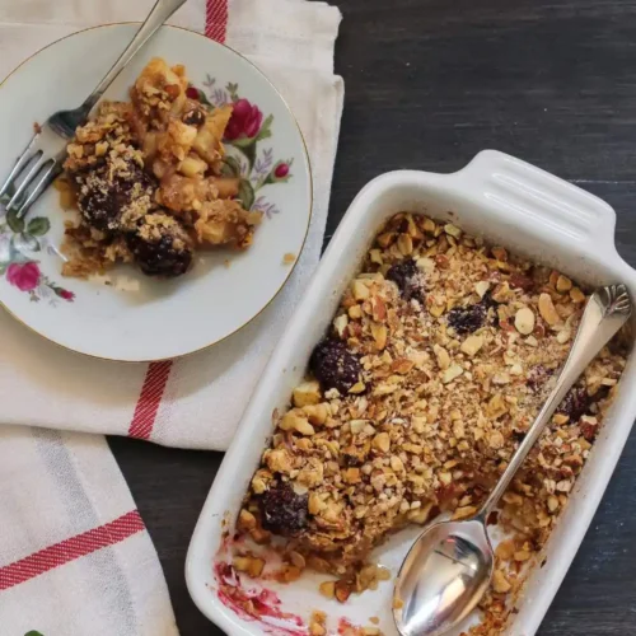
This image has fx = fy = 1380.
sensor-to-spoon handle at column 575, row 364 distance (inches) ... 26.7
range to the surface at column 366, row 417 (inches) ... 27.2
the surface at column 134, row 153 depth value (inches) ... 28.1
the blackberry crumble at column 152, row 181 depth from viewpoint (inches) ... 28.2
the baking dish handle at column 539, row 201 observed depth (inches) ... 26.8
